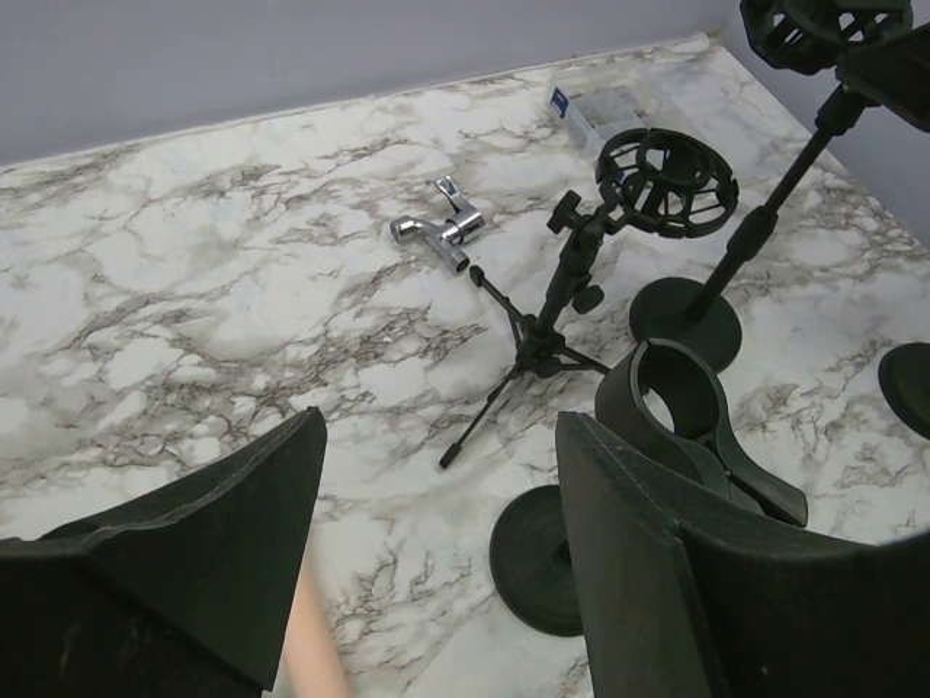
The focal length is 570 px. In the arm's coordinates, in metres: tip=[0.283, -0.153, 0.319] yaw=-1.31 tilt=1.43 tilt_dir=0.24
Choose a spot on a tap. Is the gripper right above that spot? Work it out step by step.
Tap: pixel (459, 229)
Going straight down, the gripper lands at: (400, 603)
Gap right in the image ~ 0.035 m
Gap up in the image ~ 0.332 m
Image right, in the arm's axes = (cos(yaw), sin(yaw)) = (cos(-1.31), sin(-1.31)) = (0.258, -0.966)
Image up, in the arm's axes = (-sin(yaw), cos(yaw)) = (0.966, 0.258)
Move = gap right * image right + gap up * image up = 0.035 * (0.258, -0.966) + 0.332 * (0.966, 0.258) = (0.330, 0.052) m
New position = tip + move = (0.283, -0.153) + (0.330, 0.052) = (0.613, -0.101) m
Length of the move = sqrt(0.330**2 + 0.052**2) = 0.334 m
Lined up (within 0.02 m)? 0.334 >= 0.02, so no
